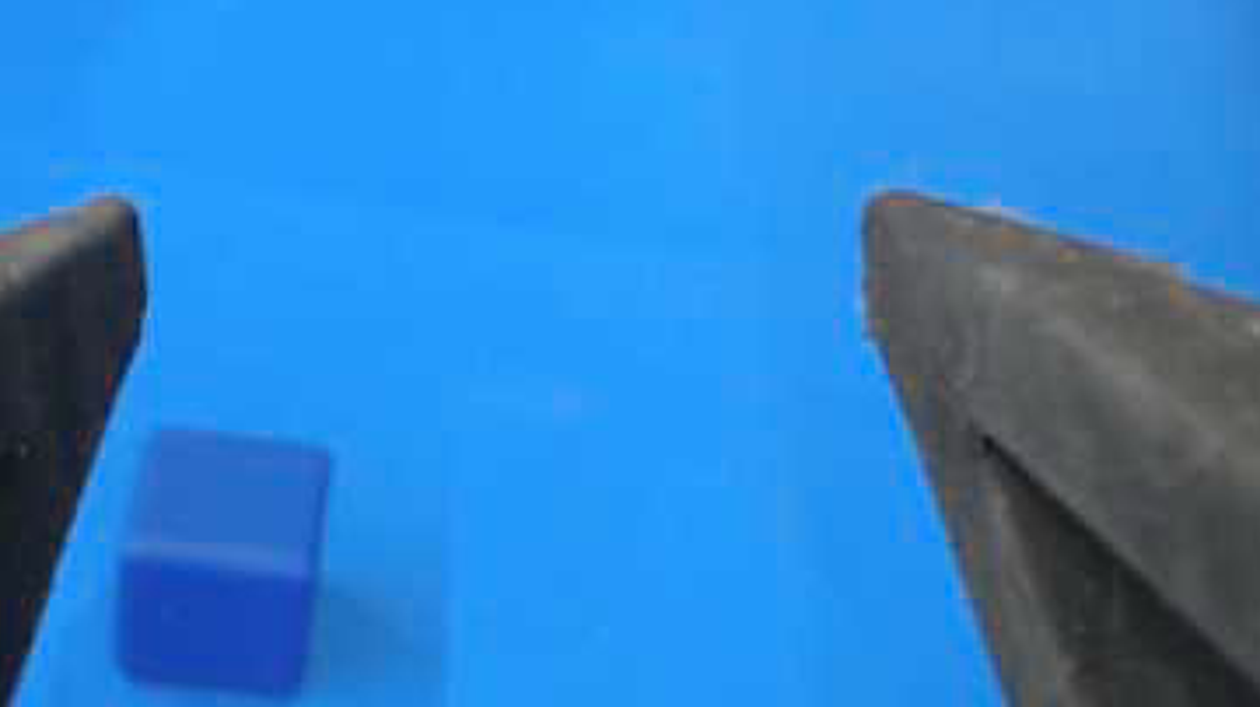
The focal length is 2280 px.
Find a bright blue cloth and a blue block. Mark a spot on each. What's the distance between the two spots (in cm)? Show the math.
Bright blue cloth: pixel (502, 162), depth ≈ 64.0 cm
Blue block: pixel (229, 512), depth ≈ 45.7 cm
Gap across the image ≈ 8.5 cm
Depth gap = 64.0 - 45.7 = 18.3 cm
Straight-line distance = sqrt(gap across the image^2 + depth gap^2) = sqrt(8.5^2 + 18.3^2) = 20.2 cm
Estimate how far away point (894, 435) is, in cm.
57.8
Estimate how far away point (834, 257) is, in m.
0.631
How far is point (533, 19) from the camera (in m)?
0.699
